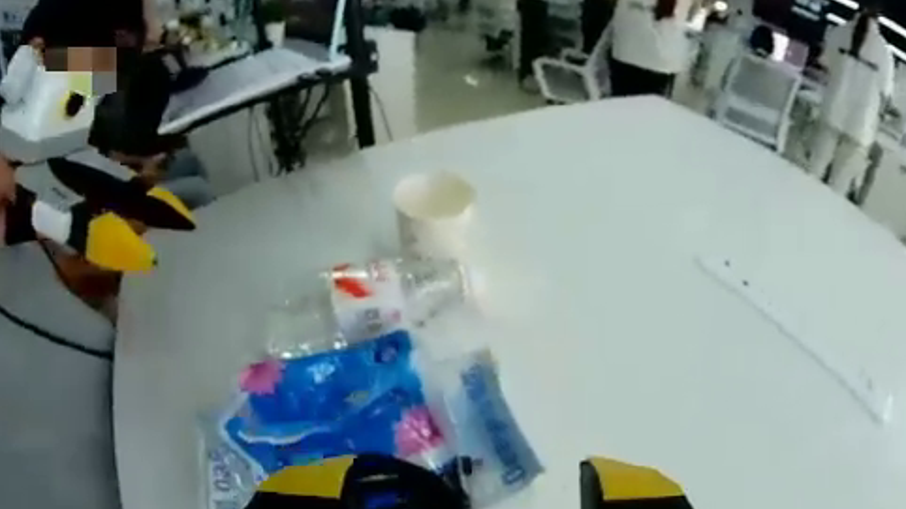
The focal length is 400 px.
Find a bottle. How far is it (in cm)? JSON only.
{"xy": [354, 303], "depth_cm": 26.8}
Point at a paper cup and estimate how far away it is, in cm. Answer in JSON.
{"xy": [433, 203], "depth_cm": 34.1}
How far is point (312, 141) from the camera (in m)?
1.970
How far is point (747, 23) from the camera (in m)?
2.451
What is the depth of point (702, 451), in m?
0.222
